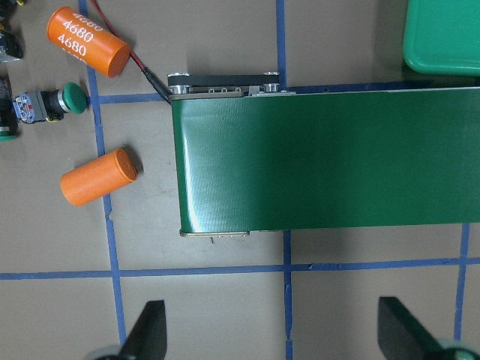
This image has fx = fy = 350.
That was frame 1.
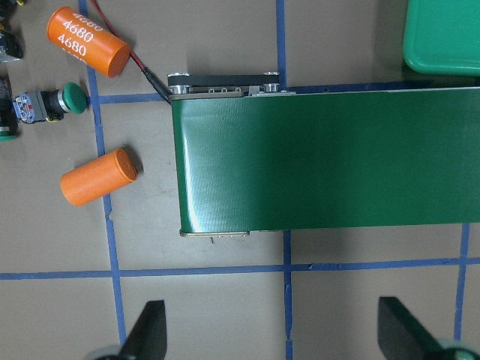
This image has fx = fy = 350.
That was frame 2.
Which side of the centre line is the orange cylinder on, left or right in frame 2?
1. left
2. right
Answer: 1
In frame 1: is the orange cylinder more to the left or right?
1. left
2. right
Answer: 1
